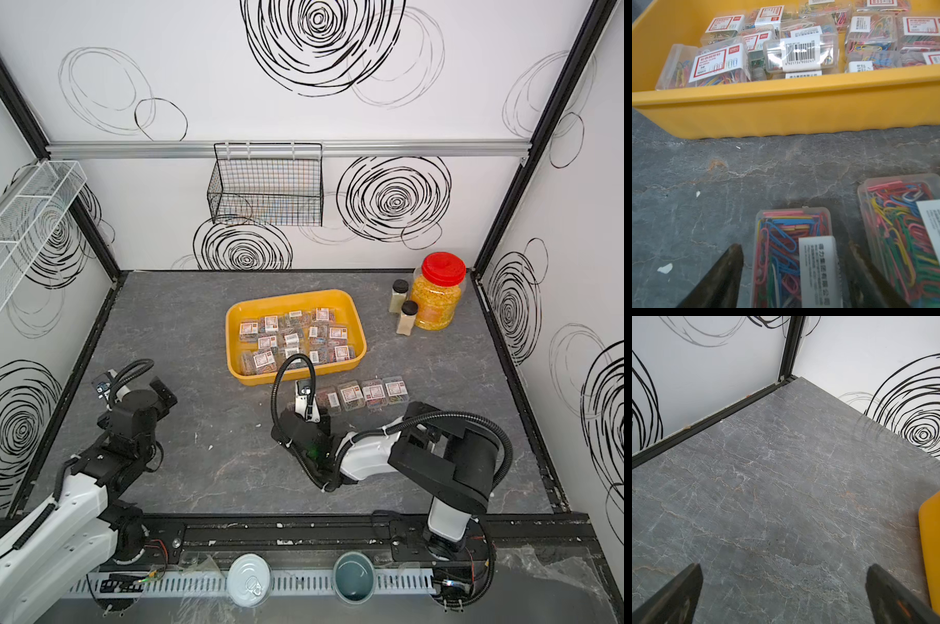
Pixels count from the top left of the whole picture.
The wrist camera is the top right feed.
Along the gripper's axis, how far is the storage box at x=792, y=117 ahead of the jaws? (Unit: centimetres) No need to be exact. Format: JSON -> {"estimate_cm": 7}
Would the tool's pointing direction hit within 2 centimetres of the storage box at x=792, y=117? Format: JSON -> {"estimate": false}
